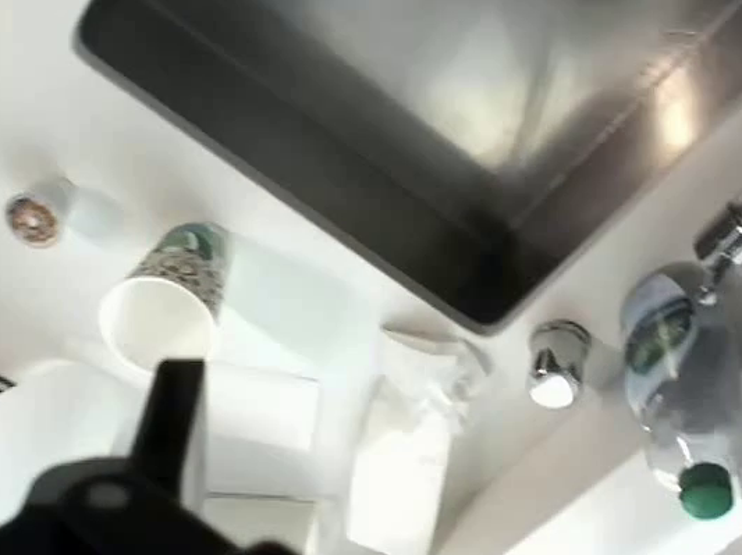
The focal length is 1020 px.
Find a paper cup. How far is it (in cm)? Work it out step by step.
Position in the image: (159, 306)
Edges: (151, 371), (173, 228)
Size in the image = √((173 - 151)² + (371 - 228)²) = 145 px
Physical size ≈ 11.1 cm
Distance = focal length × physical size / size in the image = 1020 × 11.1 / 145 = 78.1 cm
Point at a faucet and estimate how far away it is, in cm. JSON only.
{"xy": [741, 237], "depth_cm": 68.8}
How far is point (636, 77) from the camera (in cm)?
87.4
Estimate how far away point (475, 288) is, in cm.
88.5
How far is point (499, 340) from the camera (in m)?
0.836
